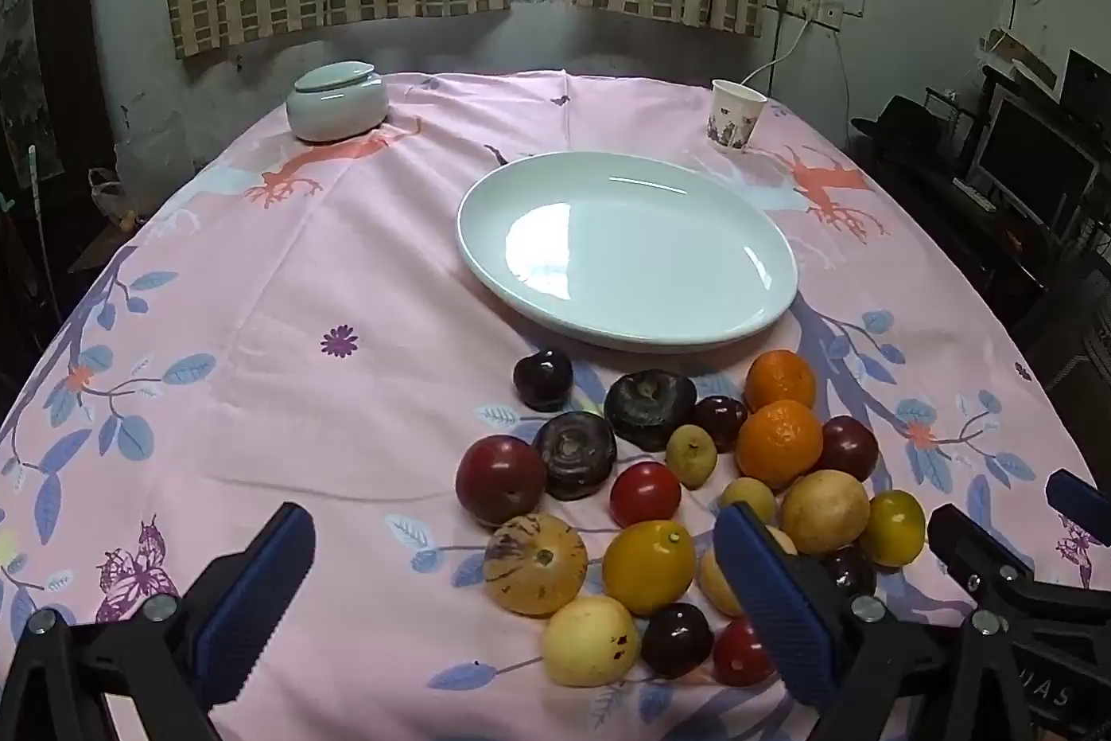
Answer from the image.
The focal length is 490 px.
Q1. Is it false that the dark fruit near (646,403) is smaller than the white bowl near (337,102) in real life?
[A] yes [B] no
A1. [B]

Q2. To centre the white bowl near (337,102) in view, should the wrist camera pan right or left?
[A] left [B] right
A2. [A]

Q3. If the dark fruit near (646,403) were tagged 'small' and the white bowl near (337,102) tagged 'large', would the tags be wrong?
[A] yes [B] no
A3. [B]

